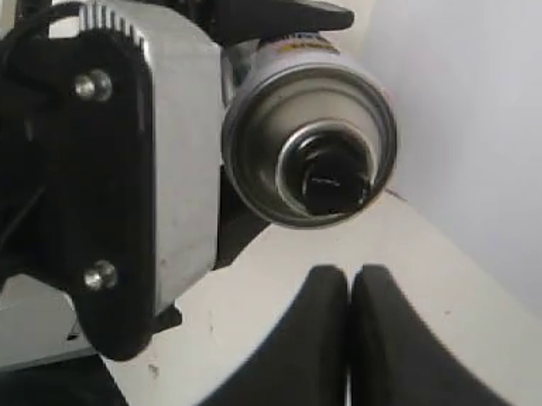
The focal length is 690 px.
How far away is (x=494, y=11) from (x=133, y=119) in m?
0.16

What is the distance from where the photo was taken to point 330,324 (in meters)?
0.10

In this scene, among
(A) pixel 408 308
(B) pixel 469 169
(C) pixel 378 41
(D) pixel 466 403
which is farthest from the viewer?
(C) pixel 378 41

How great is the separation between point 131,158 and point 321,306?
97 millimetres

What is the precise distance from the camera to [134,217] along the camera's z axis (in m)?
0.19

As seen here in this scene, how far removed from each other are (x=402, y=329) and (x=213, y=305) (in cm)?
40.4

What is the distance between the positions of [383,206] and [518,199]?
81 millimetres

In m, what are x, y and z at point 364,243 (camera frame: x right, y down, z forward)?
(0.047, 0.020, 0.346)

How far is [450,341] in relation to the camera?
11.72 inches

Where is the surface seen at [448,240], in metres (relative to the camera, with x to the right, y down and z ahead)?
(0.076, 0.016, 0.297)

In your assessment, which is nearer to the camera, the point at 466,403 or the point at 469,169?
the point at 466,403

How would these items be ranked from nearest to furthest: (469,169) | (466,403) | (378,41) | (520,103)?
(466,403)
(520,103)
(469,169)
(378,41)

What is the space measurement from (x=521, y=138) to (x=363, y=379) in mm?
197

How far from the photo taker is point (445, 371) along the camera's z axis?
0.267ft

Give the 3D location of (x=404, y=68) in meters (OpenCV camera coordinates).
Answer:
(0.062, -0.063, 0.318)

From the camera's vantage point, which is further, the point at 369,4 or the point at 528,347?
the point at 369,4

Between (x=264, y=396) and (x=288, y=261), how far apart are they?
13.00 inches

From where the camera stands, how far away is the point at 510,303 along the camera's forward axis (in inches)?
10.61

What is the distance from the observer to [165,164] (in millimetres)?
186

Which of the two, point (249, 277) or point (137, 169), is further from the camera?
point (249, 277)

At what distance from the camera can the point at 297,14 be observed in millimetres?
252

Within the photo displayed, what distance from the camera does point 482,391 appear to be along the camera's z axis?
0.08m

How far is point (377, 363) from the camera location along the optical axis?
0.277 feet
